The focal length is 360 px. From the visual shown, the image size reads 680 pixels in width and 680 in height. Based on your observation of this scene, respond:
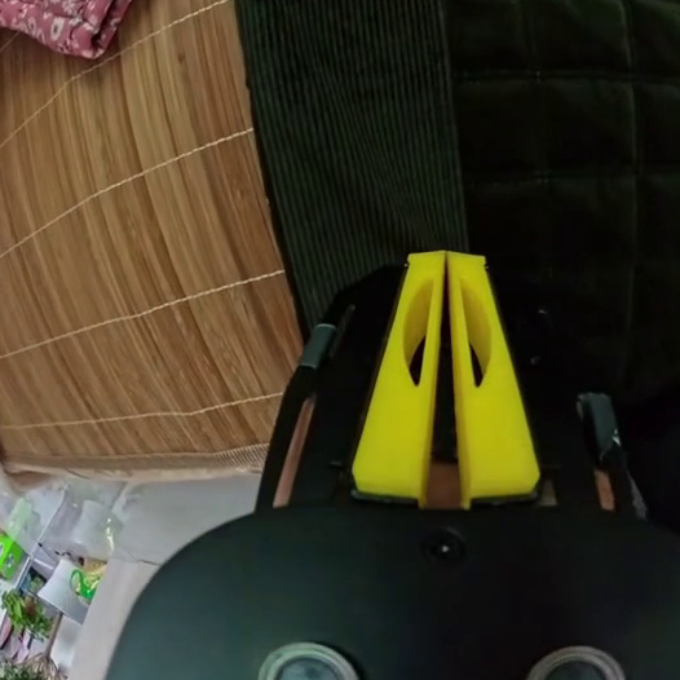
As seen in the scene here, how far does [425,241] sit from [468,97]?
5.9 cm

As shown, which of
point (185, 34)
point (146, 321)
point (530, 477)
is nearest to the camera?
point (530, 477)

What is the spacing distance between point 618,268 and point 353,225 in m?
0.121

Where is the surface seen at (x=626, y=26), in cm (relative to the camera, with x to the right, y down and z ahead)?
(10.9, -12.5, 7.7)

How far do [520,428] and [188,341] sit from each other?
6.49 inches

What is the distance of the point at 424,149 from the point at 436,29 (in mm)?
47

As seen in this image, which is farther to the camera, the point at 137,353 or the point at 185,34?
the point at 137,353

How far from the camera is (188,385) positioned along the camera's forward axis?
0.199 metres

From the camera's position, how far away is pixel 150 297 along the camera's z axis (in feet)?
0.581

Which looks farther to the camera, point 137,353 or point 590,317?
point 137,353

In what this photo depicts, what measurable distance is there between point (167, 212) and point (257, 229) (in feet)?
0.151

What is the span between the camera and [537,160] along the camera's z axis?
114 millimetres

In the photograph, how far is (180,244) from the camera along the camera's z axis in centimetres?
16.2

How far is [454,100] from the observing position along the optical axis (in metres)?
0.109

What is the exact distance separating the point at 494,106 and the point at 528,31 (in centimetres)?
3.5

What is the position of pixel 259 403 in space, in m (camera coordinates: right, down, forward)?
(-0.044, 0.034, 0.198)

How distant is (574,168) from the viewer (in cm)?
11.2

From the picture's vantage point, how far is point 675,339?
14.0cm

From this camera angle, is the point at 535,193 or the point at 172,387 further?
the point at 172,387

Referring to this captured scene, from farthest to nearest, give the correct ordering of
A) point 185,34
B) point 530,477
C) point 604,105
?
point 185,34, point 604,105, point 530,477

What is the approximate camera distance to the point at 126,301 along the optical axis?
0.181 meters

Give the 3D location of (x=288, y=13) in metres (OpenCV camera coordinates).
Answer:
(-0.027, -0.111, 0.097)

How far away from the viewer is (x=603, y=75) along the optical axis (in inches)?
3.58
